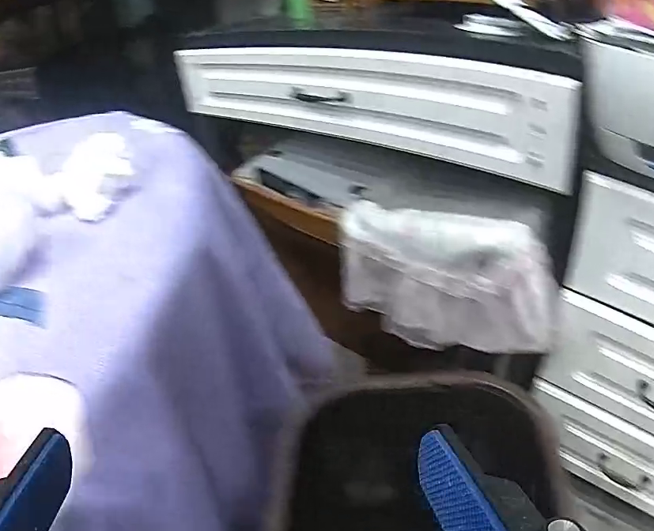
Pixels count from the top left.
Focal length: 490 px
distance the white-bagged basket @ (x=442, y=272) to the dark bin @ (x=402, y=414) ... 35.9 cm
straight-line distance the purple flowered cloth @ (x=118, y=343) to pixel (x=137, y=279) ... 4.7 cm
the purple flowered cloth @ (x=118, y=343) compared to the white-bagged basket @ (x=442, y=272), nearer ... the purple flowered cloth
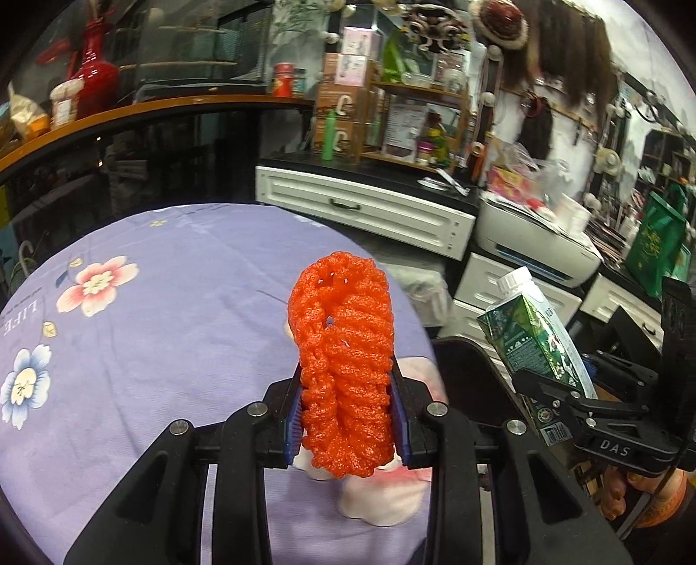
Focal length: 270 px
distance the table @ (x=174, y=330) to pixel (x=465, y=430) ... 28.3 cm
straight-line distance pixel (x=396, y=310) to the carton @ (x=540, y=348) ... 18.8 cm
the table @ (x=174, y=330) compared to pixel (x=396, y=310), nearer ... the table @ (x=174, y=330)
